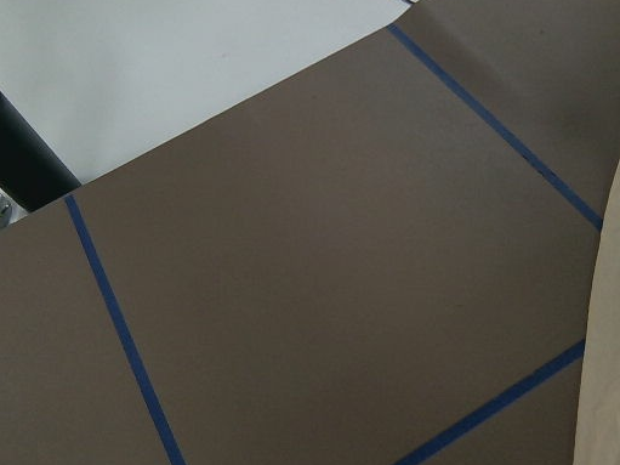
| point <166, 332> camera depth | 499 mm |
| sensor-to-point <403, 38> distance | 634 mm |
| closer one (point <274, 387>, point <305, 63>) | point <274, 387> |
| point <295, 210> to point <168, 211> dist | 129 mm |
